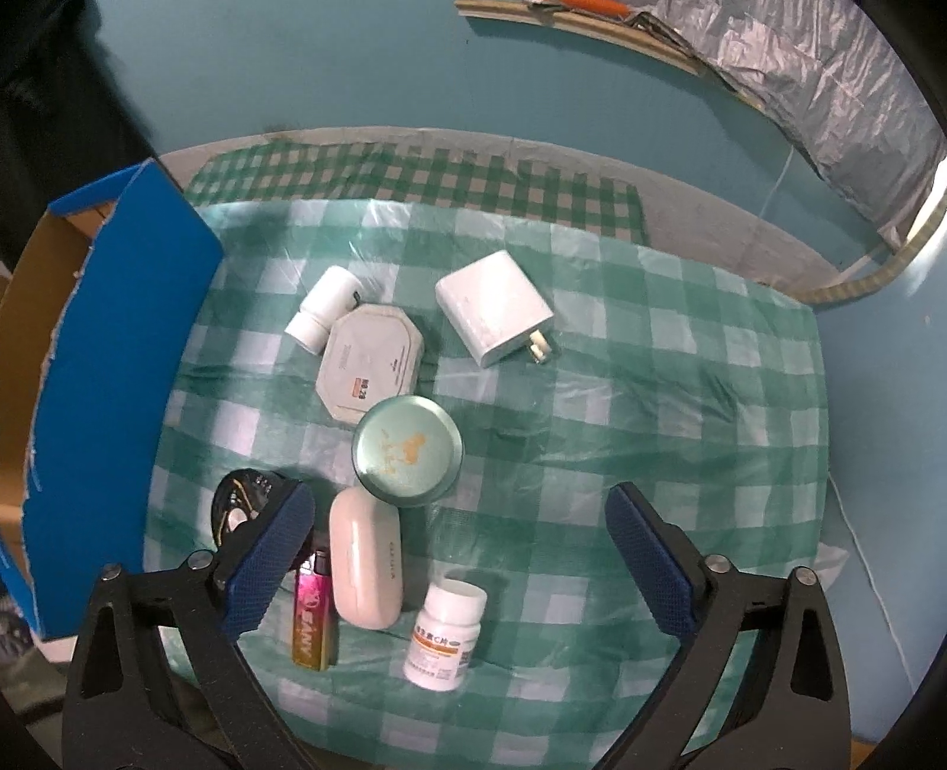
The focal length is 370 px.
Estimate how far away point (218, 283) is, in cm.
23.0
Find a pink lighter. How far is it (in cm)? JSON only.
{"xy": [313, 613], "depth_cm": 16.1}
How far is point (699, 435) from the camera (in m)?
0.20
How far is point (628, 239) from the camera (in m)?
0.62
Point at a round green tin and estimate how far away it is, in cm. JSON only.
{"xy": [409, 449], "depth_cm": 13.7}
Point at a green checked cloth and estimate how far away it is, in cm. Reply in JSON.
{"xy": [682, 414], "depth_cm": 20.2}
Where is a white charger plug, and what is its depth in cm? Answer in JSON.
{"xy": [495, 309], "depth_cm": 19.3}
